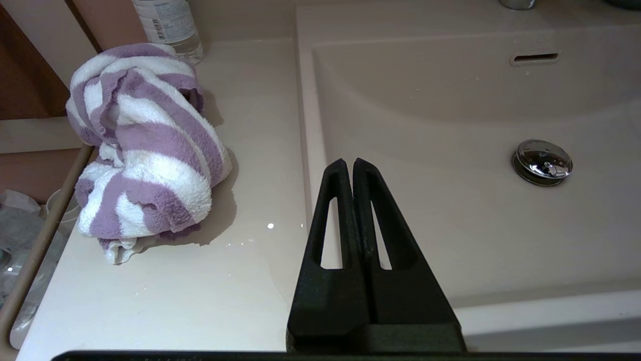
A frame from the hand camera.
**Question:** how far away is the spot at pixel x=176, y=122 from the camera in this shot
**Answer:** 27.6 centimeters.

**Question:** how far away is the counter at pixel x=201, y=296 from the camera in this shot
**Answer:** 25.5 centimeters.

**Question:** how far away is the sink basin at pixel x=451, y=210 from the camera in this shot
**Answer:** 34.9 centimeters.

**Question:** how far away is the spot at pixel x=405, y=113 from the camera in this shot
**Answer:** 44.5 centimeters.

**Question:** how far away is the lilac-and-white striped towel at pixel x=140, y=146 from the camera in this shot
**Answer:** 25.7 centimeters.

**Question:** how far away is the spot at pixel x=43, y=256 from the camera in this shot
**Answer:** 28.7 centimeters.

